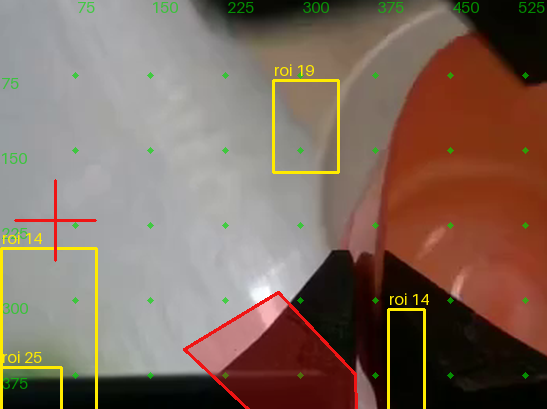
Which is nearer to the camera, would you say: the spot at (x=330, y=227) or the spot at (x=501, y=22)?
The spot at (x=501, y=22).

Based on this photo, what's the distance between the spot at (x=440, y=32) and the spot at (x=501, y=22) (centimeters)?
21.6 cm.

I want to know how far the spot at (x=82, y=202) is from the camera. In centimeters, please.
36.5 cm.

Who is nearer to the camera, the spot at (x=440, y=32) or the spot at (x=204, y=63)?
The spot at (x=440, y=32).

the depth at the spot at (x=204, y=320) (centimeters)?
34.7 cm.

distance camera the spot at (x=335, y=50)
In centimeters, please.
34.6 cm.

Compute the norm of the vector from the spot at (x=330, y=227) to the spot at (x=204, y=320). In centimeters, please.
10.4 cm.

